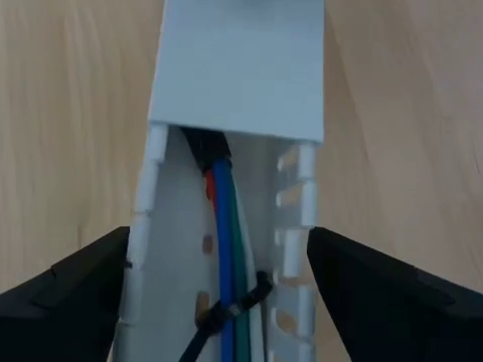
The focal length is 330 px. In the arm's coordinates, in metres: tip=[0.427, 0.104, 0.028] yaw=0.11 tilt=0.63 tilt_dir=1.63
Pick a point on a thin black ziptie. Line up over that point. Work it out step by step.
Thin black ziptie: at (236, 306)
Spot straight below the gripper: (223, 244)
Offset right in the image ~ 0.005 m
Offset up in the image ~ -0.023 m
Image right, in the arm's axes = (cos(yaw), sin(yaw)) = (cos(0.11), sin(0.11)) = (0.994, 0.110)
Image up, in the arm's axes = (-sin(yaw), cos(yaw)) = (-0.110, 0.994)
Move = offset right * image right + offset up * image up = 0.005 * (0.994, 0.110) + (-0.023) * (-0.110, 0.994) = (0.008, -0.022) m
Target = tip + move = (0.427, 0.104) + (0.008, -0.022) = (0.435, 0.082) m
Length of the move = sqrt(0.008**2 + (-0.022)**2) = 0.023 m
Lined up before moving (within 0.02 m)? 0.023 >= 0.02, so no
